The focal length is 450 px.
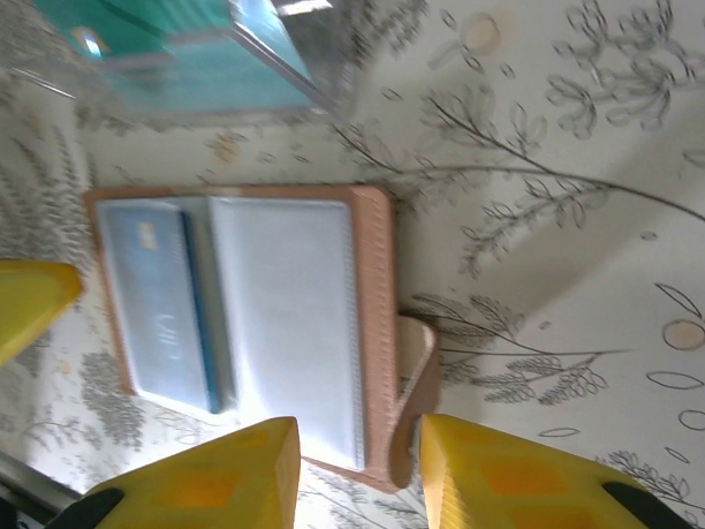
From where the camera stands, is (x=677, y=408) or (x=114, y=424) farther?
(x=114, y=424)

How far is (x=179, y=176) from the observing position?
0.182 meters

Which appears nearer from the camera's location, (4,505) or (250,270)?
(250,270)

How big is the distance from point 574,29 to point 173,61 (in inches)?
4.40

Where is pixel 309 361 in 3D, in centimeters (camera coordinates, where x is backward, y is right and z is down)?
(-15.0, -1.4, 3.2)

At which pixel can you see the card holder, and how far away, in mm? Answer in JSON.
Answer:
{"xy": [283, 324], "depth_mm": 153}

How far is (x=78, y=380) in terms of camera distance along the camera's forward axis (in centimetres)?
27.1

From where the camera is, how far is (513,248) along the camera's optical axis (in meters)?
0.123

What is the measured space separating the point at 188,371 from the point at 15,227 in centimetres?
16.3

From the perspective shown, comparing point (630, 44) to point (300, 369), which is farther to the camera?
point (300, 369)

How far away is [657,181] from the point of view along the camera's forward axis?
103 mm

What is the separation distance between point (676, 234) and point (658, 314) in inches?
0.79

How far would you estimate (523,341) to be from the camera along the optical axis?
12.8 cm

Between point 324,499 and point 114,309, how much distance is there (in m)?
0.128

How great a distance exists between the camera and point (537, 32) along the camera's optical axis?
107mm

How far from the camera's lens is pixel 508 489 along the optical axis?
0.071 metres

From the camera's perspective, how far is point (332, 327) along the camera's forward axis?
14.1cm

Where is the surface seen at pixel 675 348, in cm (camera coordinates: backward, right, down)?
(-10.9, 8.0, 2.1)
